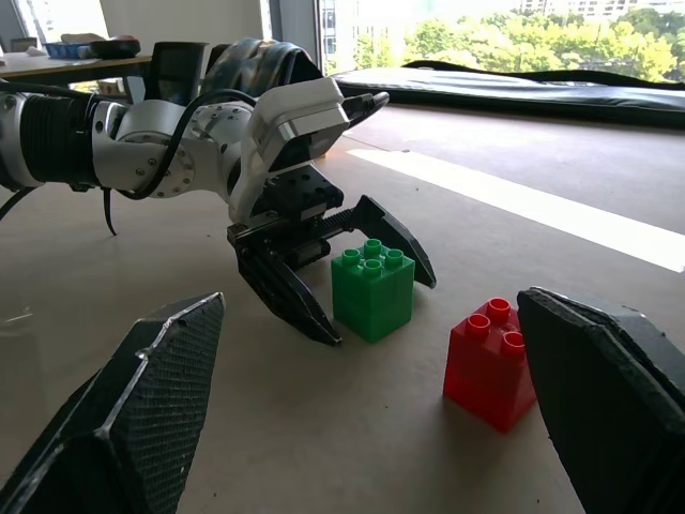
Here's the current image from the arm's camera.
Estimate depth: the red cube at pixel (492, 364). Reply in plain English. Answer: 15.8 centimetres or so.
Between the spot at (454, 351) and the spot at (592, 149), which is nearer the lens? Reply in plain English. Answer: The nearer one is the spot at (454, 351).
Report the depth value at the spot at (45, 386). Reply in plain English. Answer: Approximately 19.5 centimetres.
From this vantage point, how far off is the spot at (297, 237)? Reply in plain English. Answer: That's 24.9 centimetres.
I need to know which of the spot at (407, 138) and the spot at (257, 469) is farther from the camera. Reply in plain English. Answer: Probably the spot at (407, 138).
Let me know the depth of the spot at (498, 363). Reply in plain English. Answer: I'd estimate 15.6 centimetres.
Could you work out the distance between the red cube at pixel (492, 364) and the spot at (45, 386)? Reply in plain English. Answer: Roughly 19.8 centimetres in a straight line.
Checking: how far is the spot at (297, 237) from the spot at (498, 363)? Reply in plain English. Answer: Straight line: 13.5 centimetres.
